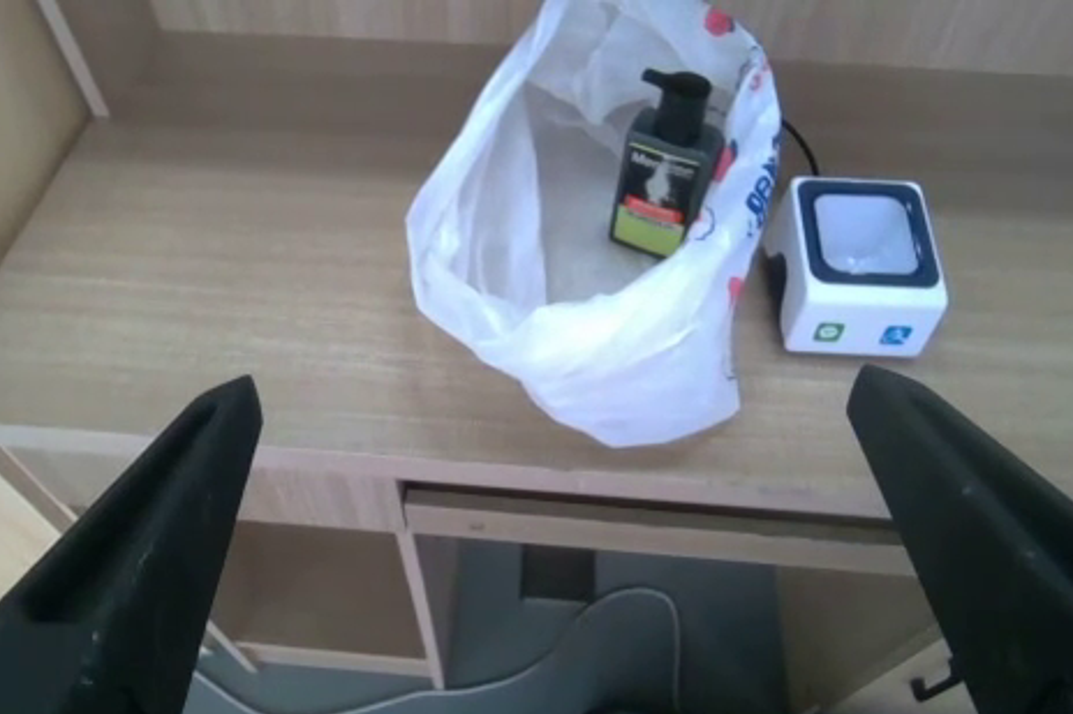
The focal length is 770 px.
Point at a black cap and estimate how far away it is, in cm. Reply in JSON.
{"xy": [683, 84], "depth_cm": 48.3}
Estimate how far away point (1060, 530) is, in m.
0.089
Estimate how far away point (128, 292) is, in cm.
56.0
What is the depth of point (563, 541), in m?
0.600
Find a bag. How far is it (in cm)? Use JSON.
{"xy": [597, 320], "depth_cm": 42.2}
